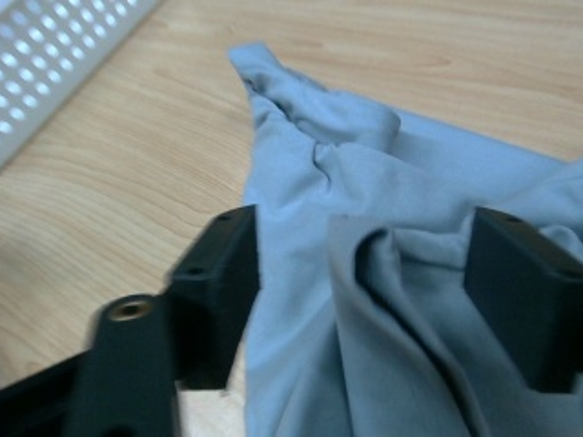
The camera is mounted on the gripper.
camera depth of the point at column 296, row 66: 11.6 inches
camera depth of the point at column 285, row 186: 8.0 inches
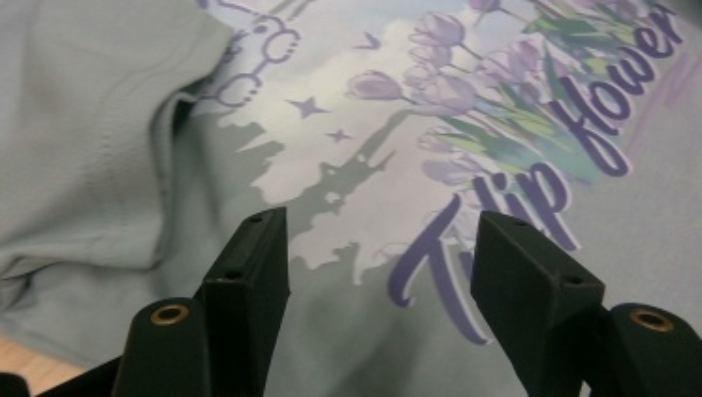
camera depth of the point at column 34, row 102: 5.9 inches
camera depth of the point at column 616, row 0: 8.0 inches
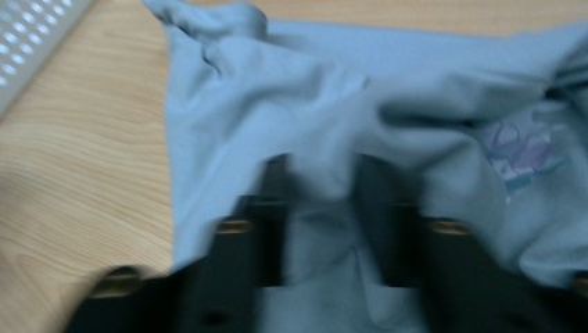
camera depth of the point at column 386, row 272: 3.0 inches
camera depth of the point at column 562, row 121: 4.5 inches
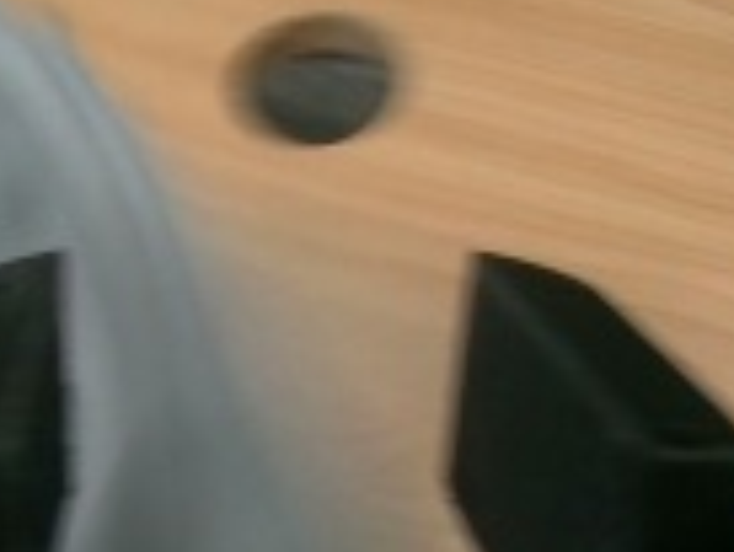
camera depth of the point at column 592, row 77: 13.6 inches
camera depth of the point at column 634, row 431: 3.2 inches
